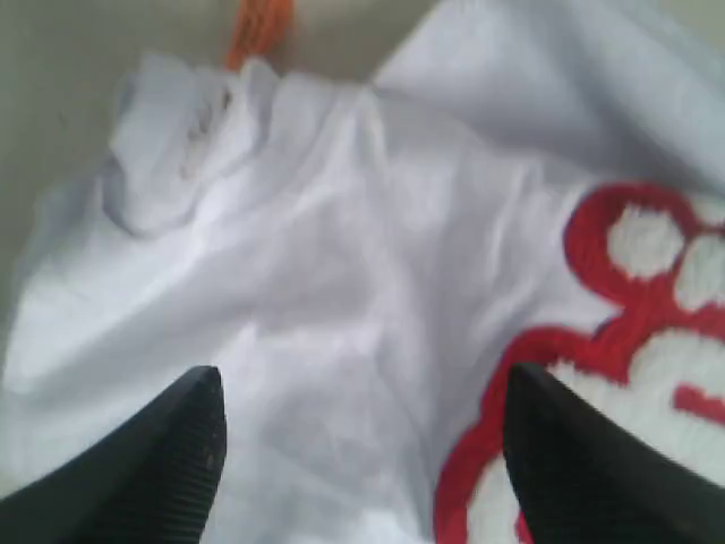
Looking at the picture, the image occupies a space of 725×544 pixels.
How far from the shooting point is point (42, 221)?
7.77 inches

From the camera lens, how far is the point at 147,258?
191mm

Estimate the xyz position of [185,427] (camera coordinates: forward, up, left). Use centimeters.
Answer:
(9.0, -2.8, 2.8)

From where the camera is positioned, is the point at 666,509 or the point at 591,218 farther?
the point at 591,218

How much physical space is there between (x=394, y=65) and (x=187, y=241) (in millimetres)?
94

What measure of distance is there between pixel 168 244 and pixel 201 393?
10.2 cm

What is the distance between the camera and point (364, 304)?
0.204 meters

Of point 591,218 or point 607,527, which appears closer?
point 607,527

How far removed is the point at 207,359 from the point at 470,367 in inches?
3.75

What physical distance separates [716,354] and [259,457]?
6.46 inches

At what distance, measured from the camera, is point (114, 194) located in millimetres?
191

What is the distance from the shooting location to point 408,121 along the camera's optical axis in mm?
192

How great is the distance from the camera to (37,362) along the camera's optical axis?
19.8cm

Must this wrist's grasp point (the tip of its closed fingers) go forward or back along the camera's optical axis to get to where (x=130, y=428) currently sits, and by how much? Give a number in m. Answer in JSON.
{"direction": "back", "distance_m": 0.031}

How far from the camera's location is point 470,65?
0.193 m

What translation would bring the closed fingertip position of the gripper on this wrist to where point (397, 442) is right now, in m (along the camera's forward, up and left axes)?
(0.087, -0.038, -0.012)

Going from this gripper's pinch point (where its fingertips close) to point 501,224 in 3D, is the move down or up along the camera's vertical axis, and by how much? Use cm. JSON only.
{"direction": "up", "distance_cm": 4.2}

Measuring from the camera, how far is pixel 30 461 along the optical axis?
0.678 feet

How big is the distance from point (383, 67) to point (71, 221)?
0.120 meters

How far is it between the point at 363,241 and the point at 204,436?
113mm

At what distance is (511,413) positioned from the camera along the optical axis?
10.6 cm

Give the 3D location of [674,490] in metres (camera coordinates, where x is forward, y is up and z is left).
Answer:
(0.072, -0.031, -0.040)

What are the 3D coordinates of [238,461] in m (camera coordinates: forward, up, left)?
(0.211, -0.080, 0.046)

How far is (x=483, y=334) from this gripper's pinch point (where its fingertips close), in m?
0.090
